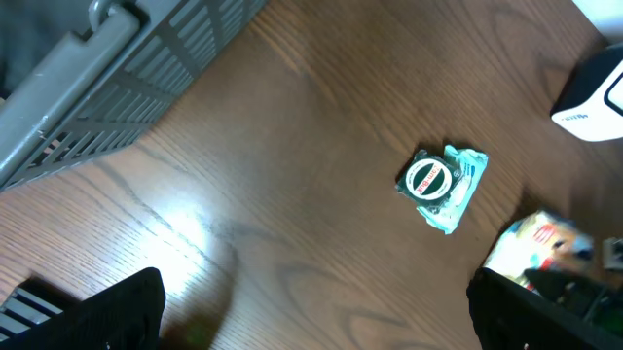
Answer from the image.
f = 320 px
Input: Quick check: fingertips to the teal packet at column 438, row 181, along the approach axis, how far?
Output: about 295 mm
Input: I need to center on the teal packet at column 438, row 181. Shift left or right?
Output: right
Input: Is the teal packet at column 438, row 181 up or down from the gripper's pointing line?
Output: down
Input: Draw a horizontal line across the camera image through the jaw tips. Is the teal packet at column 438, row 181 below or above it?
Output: above
